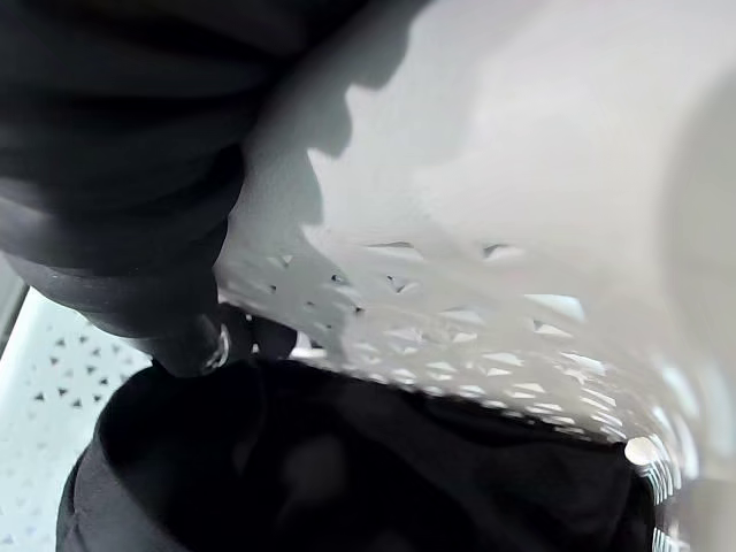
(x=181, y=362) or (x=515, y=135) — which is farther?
(x=181, y=362)

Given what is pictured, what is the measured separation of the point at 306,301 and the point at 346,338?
23 mm

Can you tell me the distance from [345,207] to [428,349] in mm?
57

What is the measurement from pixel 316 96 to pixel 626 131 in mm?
35

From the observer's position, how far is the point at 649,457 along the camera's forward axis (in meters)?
0.103

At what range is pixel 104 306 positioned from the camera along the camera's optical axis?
6.5 centimetres

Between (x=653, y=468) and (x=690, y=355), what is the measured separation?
2.78 inches

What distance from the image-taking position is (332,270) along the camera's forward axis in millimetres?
75

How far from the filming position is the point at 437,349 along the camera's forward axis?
0.323ft

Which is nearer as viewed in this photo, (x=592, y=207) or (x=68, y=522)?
(x=592, y=207)

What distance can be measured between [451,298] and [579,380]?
0.046 metres

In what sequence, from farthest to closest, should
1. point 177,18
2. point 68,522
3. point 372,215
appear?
point 68,522
point 372,215
point 177,18

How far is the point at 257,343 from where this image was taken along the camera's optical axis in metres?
0.111

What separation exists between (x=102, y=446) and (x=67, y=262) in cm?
7.4

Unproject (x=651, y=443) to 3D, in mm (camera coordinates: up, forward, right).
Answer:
(-43, 97, 83)

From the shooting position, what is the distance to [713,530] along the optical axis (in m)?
0.083

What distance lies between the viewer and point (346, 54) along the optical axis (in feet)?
0.128

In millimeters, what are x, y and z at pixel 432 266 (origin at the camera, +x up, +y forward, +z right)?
(4, 64, 14)

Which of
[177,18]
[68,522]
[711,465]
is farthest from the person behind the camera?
[68,522]

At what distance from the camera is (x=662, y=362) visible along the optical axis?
0.215 feet

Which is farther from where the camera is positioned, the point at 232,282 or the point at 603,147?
the point at 232,282

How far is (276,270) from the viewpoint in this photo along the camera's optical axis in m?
0.082

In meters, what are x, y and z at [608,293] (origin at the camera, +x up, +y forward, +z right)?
(-0.001, 0.057, 0.042)
